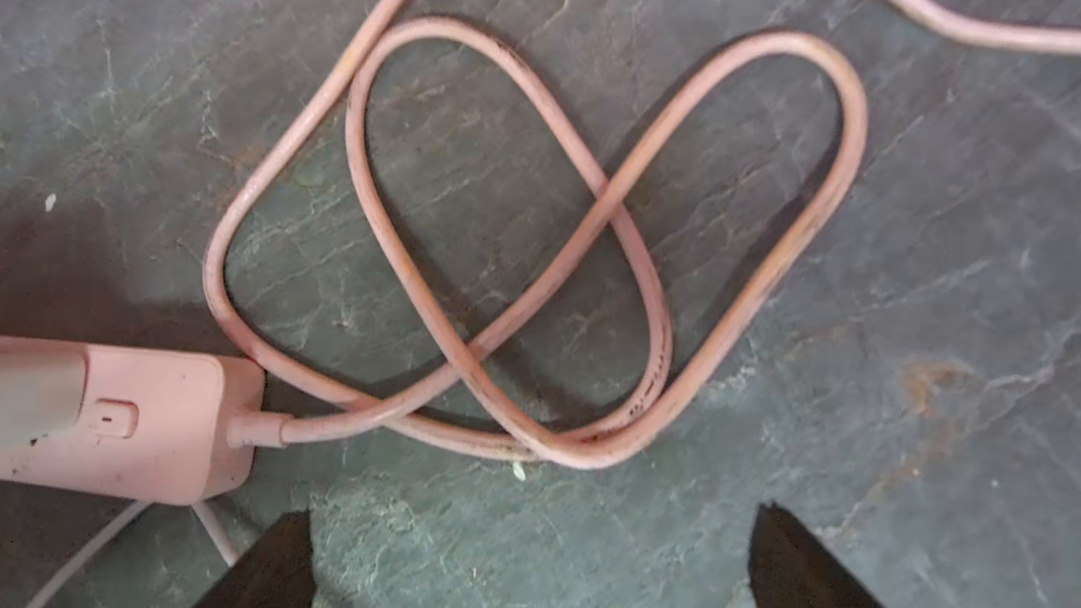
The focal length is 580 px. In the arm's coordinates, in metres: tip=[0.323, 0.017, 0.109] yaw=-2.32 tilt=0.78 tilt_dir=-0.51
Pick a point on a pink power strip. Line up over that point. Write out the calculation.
Pink power strip: at (146, 446)
Where the gripper would land: (593, 477)
Error right in the picture ~ -0.143 m
Error up in the picture ~ 0.007 m
Picture right, in the arm's axes = (cos(yaw), sin(yaw)) = (cos(-2.32), sin(-2.32)) = (-0.681, -0.732)
Picture up, in the arm's axes = (-sin(yaw), cos(yaw)) = (0.732, -0.681)
Move = error right * picture right + error up * picture up = -0.143 * (-0.681, -0.732) + 0.007 * (0.732, -0.681) = (0.103, 0.100) m
Target = tip + move = (0.323, 0.017) + (0.103, 0.100) = (0.426, 0.117) m
Length of the move = sqrt(0.103**2 + 0.100**2) = 0.144 m
Lined up before the move (within 0.02 m)? 0.144 >= 0.02, so no
